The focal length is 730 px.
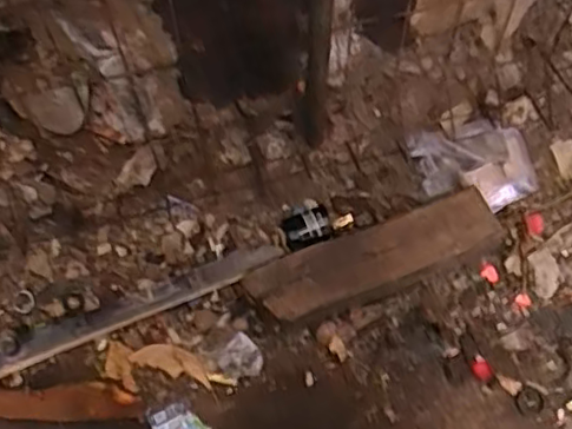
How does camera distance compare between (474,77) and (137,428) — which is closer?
(137,428)

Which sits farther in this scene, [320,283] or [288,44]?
[320,283]

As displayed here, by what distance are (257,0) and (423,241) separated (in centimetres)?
52.2

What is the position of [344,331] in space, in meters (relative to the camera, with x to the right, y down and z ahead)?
(0.104, 0.210, 1.321)

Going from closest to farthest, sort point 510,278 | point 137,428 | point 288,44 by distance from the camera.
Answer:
1. point 288,44
2. point 137,428
3. point 510,278

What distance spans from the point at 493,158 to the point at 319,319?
41.5 centimetres

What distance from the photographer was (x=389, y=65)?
4.300ft

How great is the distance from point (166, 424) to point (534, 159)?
2.709 ft

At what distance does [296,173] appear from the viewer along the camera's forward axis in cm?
136.9

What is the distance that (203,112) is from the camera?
1250mm

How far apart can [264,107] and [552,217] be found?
562 mm

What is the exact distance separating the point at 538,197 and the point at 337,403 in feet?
1.735

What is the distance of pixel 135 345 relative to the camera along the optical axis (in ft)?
4.243

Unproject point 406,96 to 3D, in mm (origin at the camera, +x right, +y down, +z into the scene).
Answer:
(215, -213, 1351)

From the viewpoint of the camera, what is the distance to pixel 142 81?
1114 millimetres

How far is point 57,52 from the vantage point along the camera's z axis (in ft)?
3.444

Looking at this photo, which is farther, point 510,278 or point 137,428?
point 510,278

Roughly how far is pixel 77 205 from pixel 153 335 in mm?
272

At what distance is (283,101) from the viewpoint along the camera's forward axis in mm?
1274

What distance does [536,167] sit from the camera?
1.411m

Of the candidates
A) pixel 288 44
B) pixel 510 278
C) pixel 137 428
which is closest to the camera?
pixel 288 44

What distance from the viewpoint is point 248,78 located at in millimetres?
1177

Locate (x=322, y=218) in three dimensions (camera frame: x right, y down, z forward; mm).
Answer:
(64, 8, 1323)
